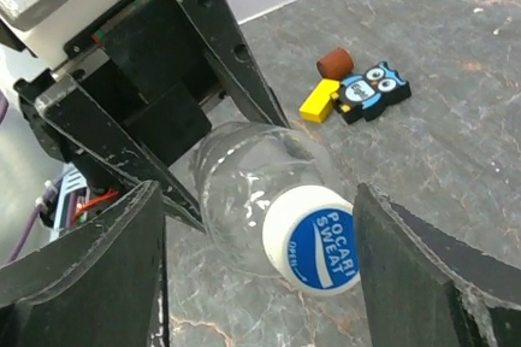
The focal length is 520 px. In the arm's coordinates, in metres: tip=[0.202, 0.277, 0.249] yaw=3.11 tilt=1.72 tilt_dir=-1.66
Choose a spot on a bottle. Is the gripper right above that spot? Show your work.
Bottle: at (274, 204)
Where the gripper would land: (274, 221)
Gap right in the image ≈ -0.001 m
Gap up in the image ≈ 0.009 m
Image right, in the arm's axes = (cos(yaw), sin(yaw)) = (cos(3.11), sin(3.11)) = (-1.000, 0.032)
Image up, in the arm's axes = (-sin(yaw), cos(yaw)) = (-0.032, -1.000)
Move = gap right × image right + gap up × image up = -0.001 × (-1.000, 0.032) + 0.009 × (-0.032, -1.000) = (0.001, -0.009) m
Target = tip + move = (0.202, 0.277) + (0.001, -0.009) = (0.203, 0.268) m
Distance to move = √(0.001² + (-0.009)²) = 0.009 m
Lined up (within 0.02 m)? 0.009 < 0.02, so yes
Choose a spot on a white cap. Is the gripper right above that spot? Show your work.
White cap: at (306, 224)
Where the gripper would land: (274, 221)
Gap right in the image ≈ 0.010 m
Gap up in the image ≈ -0.006 m
Image right, in the arm's axes = (cos(yaw), sin(yaw)) = (cos(3.11), sin(3.11)) = (-1.000, 0.032)
Image up, in the arm's axes = (-sin(yaw), cos(yaw)) = (-0.032, -1.000)
Move = gap right × image right + gap up × image up = 0.010 × (-1.000, 0.032) + (-0.006) × (-0.032, -1.000) = (-0.010, 0.006) m
Target = tip + move = (0.202, 0.277) + (-0.010, 0.006) = (0.192, 0.283) m
Distance to move = √((-0.010)² + 0.006²) = 0.012 m
Lined up (within 0.02 m)? 0.012 < 0.02, so yes
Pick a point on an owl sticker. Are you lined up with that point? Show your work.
Owl sticker: at (377, 89)
Where the gripper would land: (274, 221)
Gap right in the image ≈ 0.044 m
Gap up in the image ≈ 0.304 m
Image right, in the arm's axes = (cos(yaw), sin(yaw)) = (cos(3.11), sin(3.11)) = (-1.000, 0.032)
Image up, in the arm's axes = (-sin(yaw), cos(yaw)) = (-0.032, -1.000)
Move = gap right × image right + gap up × image up = 0.044 × (-1.000, 0.032) + 0.304 × (-0.032, -1.000) = (-0.054, -0.303) m
Target = tip + move = (0.202, 0.277) + (-0.054, -0.303) = (0.148, -0.026) m
Distance to move = √((-0.054)² + (-0.303)²) = 0.308 m
Lined up (within 0.02 m)? 0.308 ≥ 0.02, so no
